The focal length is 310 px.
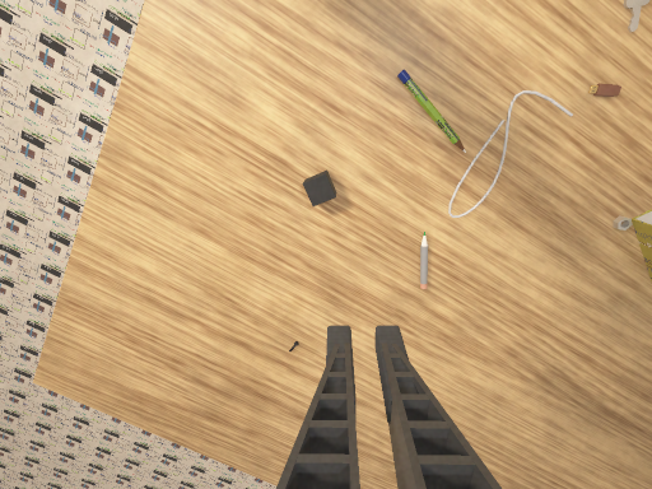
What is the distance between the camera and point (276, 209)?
1.391 feet

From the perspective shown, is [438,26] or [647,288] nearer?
[438,26]

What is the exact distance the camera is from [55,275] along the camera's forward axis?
1.361 m

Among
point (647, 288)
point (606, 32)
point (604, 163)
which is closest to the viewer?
point (606, 32)

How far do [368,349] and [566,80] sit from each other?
43.9 cm

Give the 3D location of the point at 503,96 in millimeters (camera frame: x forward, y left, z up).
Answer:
(359, -206, 172)

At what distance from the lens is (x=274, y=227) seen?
434 mm

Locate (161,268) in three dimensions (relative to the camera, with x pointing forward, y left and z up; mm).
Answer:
(468, 250, -36)

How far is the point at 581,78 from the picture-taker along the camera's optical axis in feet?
1.142

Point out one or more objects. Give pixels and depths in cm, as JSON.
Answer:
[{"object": "pen", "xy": [424, 262], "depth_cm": 43.2}, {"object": "nut", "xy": [624, 224], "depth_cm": 40.4}, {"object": "block", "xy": [320, 189], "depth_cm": 37.8}, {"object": "key", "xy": [634, 12], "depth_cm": 32.1}, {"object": "pencil", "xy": [431, 108], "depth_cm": 35.9}, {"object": "plug", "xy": [605, 89], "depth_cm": 34.6}]

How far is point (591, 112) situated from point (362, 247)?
0.313 m

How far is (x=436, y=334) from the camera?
0.488 m

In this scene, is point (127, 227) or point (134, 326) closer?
point (127, 227)

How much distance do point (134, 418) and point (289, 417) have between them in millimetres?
304

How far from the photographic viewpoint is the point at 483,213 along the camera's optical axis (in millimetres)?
411

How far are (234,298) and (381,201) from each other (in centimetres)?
26.7

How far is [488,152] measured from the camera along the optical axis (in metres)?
0.382

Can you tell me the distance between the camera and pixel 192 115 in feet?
1.259
